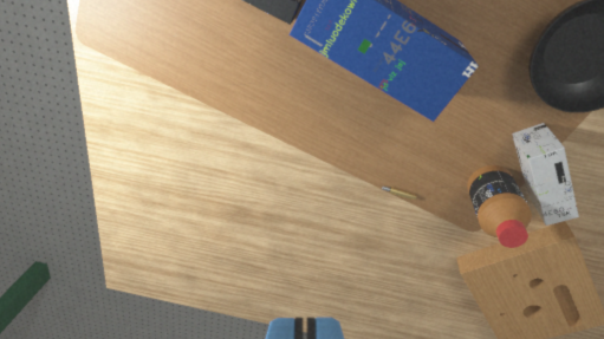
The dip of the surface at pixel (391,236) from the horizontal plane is 0°.
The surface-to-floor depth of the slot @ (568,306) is 13 millimeters.
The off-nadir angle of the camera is 30°.
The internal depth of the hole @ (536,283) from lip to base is 17 millimeters.
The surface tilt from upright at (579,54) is 90°.
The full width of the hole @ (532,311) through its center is 27 millimeters.
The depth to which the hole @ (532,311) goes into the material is 19 millimeters.
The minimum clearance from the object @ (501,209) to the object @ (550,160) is 12 millimeters.
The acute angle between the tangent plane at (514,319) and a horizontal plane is 0°.
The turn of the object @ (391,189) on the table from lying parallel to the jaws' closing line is 15°.
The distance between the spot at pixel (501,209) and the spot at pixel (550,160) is 73 millimeters.
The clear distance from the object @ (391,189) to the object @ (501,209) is 67 millimeters.
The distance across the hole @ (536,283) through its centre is 20 millimeters.
